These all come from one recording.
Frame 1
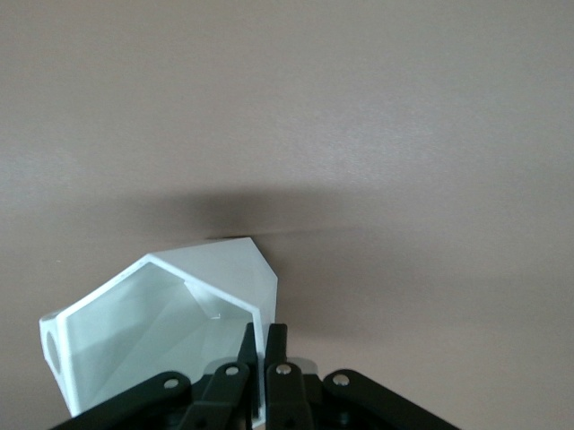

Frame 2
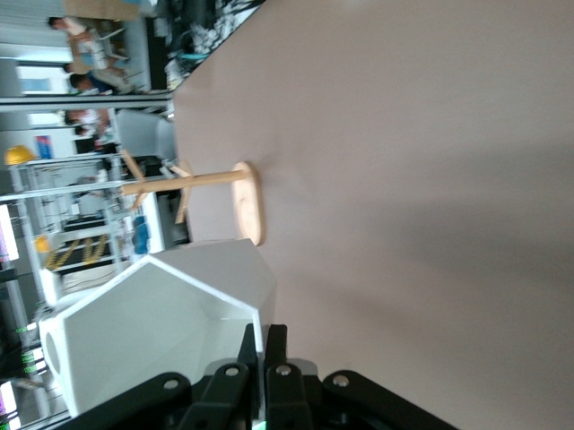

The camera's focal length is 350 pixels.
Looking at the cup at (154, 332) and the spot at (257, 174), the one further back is the spot at (257, 174).
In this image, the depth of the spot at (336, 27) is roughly 50 centimeters.
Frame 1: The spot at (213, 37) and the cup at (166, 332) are 18 centimeters apart.
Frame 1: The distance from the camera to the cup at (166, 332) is 19 centimeters.
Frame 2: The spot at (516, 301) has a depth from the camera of 34 centimeters.
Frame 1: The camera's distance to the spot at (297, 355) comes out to 24 centimeters.
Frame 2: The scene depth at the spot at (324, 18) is 51 centimeters.
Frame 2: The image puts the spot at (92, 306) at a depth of 15 centimeters.
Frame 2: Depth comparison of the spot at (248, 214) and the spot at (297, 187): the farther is the spot at (248, 214).
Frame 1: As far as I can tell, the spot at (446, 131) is 21 centimeters from the camera.
